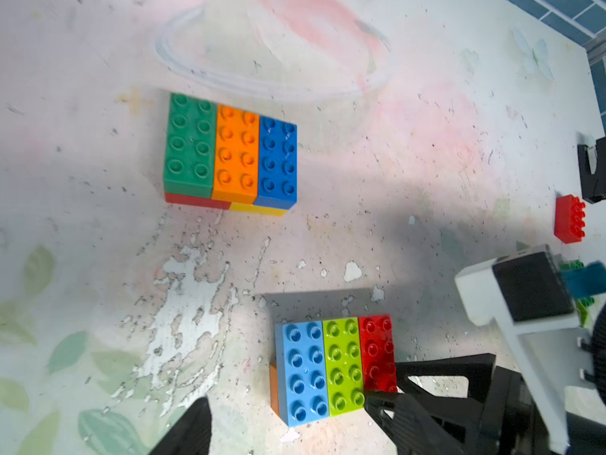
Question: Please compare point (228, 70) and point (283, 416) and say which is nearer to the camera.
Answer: Point (283, 416)

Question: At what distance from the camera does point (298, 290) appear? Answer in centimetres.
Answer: 24.2 centimeters

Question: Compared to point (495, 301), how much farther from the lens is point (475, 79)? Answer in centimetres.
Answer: 27.6 centimeters

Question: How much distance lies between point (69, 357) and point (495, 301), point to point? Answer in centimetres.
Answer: 25.5 centimeters

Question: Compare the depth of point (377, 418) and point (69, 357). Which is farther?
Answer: Point (377, 418)

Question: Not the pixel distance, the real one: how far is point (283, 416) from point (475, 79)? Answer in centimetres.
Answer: 48.5 centimeters

